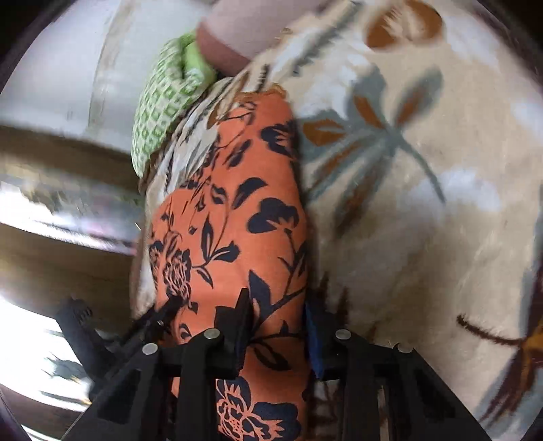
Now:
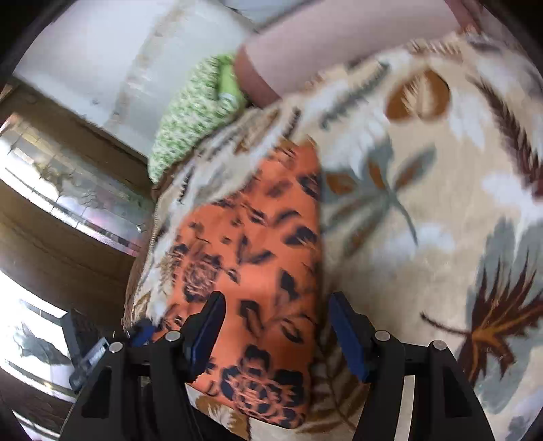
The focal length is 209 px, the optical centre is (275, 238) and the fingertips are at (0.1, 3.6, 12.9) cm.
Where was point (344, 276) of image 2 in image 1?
[340, 262]
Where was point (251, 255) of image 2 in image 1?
[216, 247]
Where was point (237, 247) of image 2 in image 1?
[202, 237]
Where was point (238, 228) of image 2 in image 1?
[202, 213]
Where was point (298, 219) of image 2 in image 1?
[264, 190]
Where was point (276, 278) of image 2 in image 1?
[247, 275]
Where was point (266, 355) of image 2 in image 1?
[245, 383]
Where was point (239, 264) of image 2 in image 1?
[205, 260]
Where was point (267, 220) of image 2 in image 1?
[228, 197]
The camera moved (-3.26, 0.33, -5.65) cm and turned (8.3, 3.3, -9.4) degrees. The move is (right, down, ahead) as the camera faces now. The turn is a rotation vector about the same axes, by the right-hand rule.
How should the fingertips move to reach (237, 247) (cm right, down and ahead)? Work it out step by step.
Same point in image 1: (202, 237)
Lens distortion: small
Without the rotation = (202, 237) rotated by (-8.3, -3.3, 9.4) degrees = (186, 254)
Shift in x = 186 - 237 = -51 px
Pixels from centre = 186 - 275 = -89 px
Depth = (focal length × move right - pixels from centre × move ahead) / shift = (209 × (-3.26) - (-89) × (-5.65)) / (-51) = (-681.34 - 502.85) / (-51) = -1184.19 / (-51) = 23.2 cm
Right of the camera = (x - centre x) × depth / focal length = (237 - 275) × 23.2 / 209 = -4.2 cm
Down from the camera = (y - centre y) × depth / focal length = (247 - 238) × 23.2 / 209 = 1.0 cm
Offset = (right, down, depth) - fingertips = (-4.2, 1.0, 23.2) - (0.1, 3.6, 12.9) = (-4.3, -2.6, 10.3) cm
Would closing now pinch that exact spot? no
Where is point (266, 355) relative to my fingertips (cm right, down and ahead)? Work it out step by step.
Same point in image 1: (245, 383)
Lens distortion: too large to triangulate
Estimated depth ≈ 14.0 cm
Right of the camera ≈ -0.6 cm
Down from the camera ≈ 8.8 cm
Offset = (right, down, depth) - fingertips = (-0.6, 8.8, 14.0) - (0.1, 3.6, 12.9) = (-0.7, 5.2, 1.1) cm
Would closing now pinch that exact spot? no
